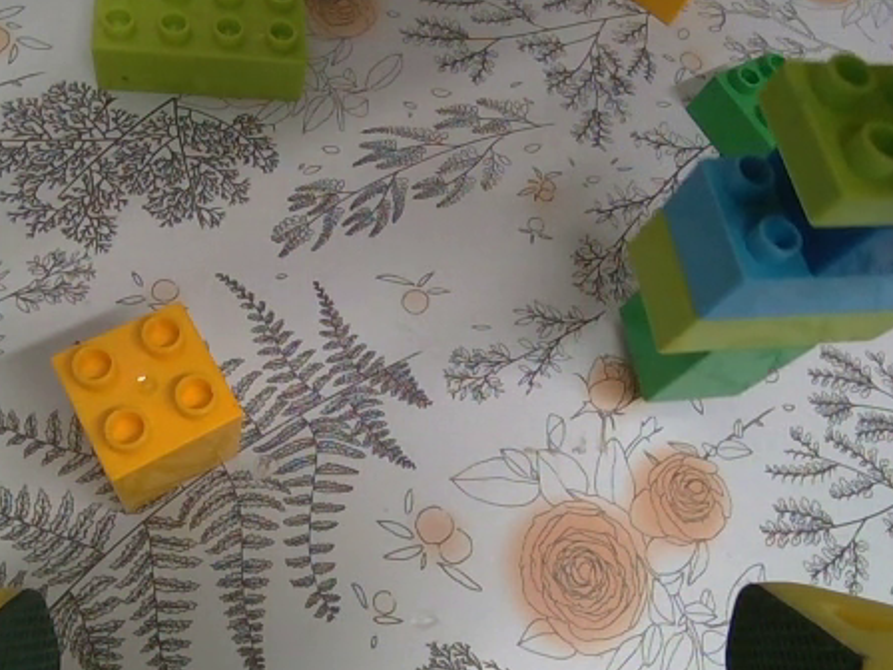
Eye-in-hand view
For the quickest grab of the loose orange brick at pixel [146, 403], should the gripper parked at the left or right edge of the picture be used? Answer: left
Is nudging the loose orange brick at pixel [146, 403] to the left in the camera frame the way to close the gap between it and the gripper? Answer: no
